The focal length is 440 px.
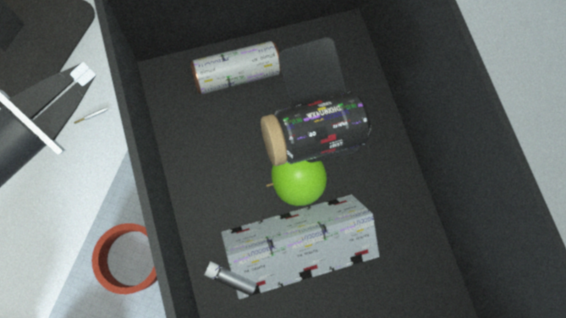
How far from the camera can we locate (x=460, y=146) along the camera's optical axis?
580 millimetres

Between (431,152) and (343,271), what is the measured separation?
0.214 m

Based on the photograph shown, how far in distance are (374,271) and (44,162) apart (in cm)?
51.9

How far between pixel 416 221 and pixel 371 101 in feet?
0.647

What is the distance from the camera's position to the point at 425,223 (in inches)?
26.92

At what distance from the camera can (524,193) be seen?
492 mm

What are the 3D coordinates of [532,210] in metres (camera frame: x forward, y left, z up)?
(0.487, -0.261, -0.053)

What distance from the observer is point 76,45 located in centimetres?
68.2

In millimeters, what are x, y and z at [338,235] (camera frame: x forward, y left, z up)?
(580, -72, -99)

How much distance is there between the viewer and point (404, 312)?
651 mm

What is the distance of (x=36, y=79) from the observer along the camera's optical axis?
2.156 ft

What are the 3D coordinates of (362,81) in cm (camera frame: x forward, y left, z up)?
(72.4, -12.8, 12.6)

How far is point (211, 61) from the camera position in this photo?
2.127 ft

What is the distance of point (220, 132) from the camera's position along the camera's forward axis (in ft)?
2.227

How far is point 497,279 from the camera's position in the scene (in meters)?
0.585

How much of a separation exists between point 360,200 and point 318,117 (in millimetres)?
222
